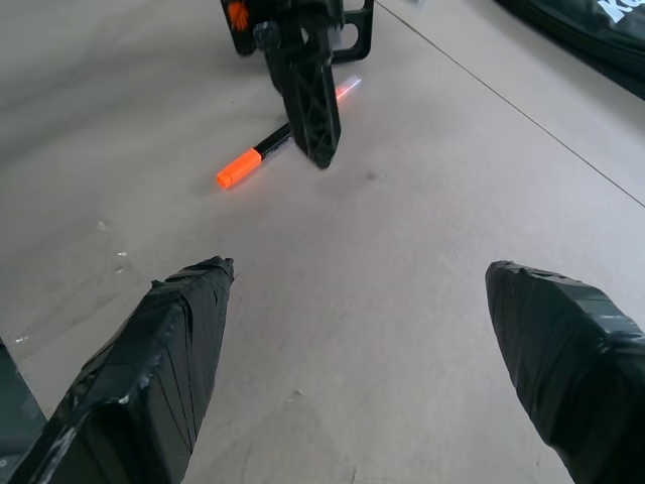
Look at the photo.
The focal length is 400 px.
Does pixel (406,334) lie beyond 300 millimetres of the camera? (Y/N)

N

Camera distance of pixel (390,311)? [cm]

22.0

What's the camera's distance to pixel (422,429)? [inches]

7.5

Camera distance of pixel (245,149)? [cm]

26.4

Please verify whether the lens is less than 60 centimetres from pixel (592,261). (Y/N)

Y

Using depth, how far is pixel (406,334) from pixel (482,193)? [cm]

12.1

